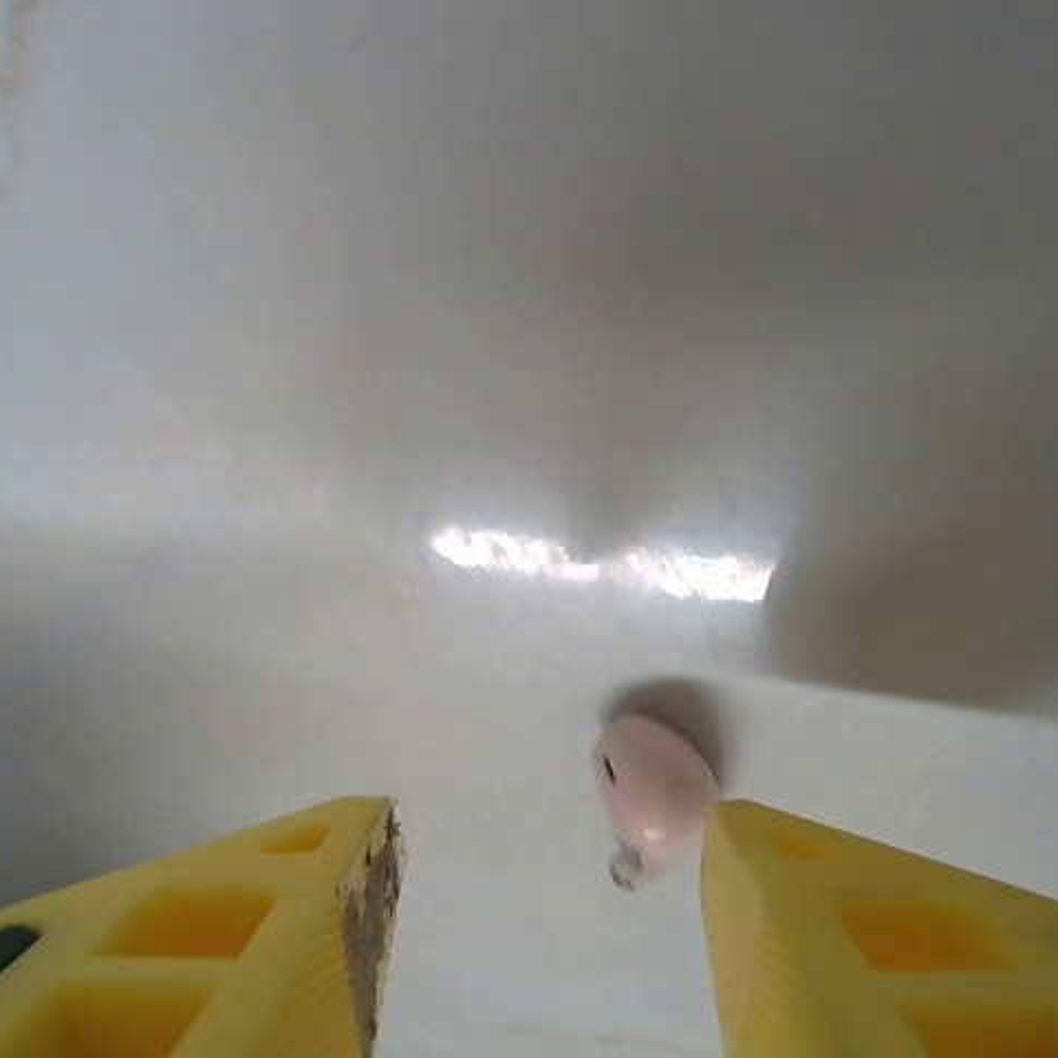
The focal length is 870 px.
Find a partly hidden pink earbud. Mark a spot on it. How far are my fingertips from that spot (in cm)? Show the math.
Where the fingertips would meet: pixel (550, 839), depth ≈ 9.4 cm
Partly hidden pink earbud: pixel (657, 783), depth ≈ 10.7 cm
Forward = object depth - fingertip depth = 10.7 - 9.4 = 1.3 cm
Right of the fingertips ≈ 1.4 cm
Down from the fingertips ≈ -0.2 cm
Total distance = sqrt(forward^2 + right^2 + down^2) = sqrt(1.3^2 + 1.4^2 + (-0.2)^2) = 1.9 cm
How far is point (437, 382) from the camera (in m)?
0.10
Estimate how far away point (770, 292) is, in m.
0.08
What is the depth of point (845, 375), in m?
0.08
